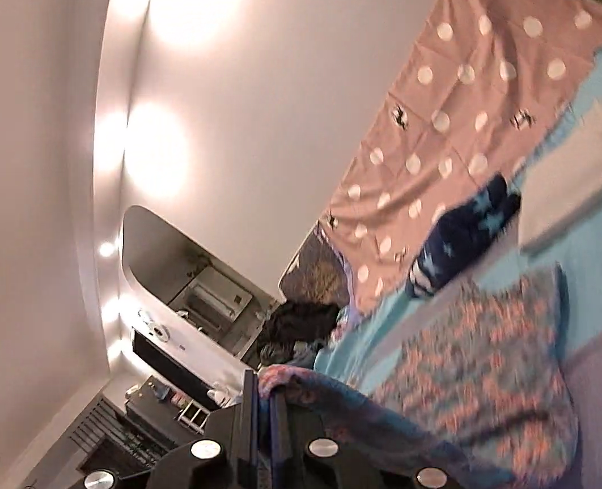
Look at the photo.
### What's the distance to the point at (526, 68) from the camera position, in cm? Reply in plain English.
The point at (526, 68) is at a depth of 78.9 centimeters.

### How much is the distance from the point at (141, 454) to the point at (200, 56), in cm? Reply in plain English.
A string stretched from the point at (141, 454) to the point at (200, 56) would measure 509.3 centimeters.

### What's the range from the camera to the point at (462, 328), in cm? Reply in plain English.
Relative to the camera, the point at (462, 328) sits at a depth of 44.8 centimeters.

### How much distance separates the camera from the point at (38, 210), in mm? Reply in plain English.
Relative to the camera, the point at (38, 210) sits at a depth of 2047 millimeters.

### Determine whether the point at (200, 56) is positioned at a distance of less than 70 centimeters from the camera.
No

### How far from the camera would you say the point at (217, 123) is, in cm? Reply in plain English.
The point at (217, 123) has a depth from the camera of 182.4 centimeters.

